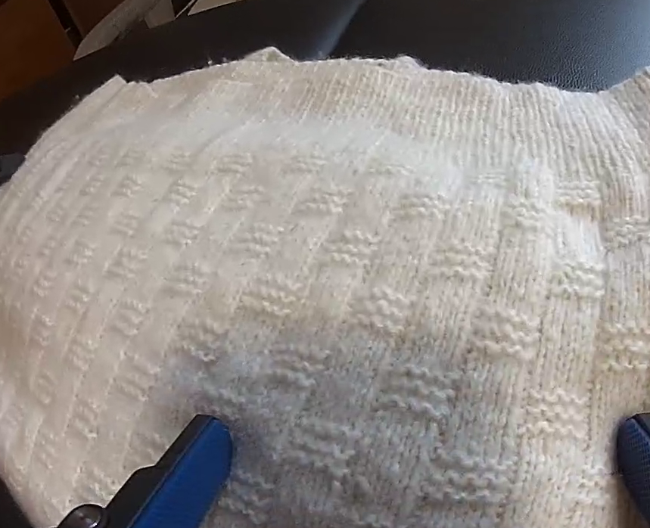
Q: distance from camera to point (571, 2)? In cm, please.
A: 27.5
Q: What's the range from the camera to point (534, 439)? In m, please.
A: 0.099
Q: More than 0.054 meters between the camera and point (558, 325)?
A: yes
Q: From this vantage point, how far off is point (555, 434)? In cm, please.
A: 9.9
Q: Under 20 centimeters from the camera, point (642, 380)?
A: yes
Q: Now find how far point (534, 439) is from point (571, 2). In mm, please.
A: 328
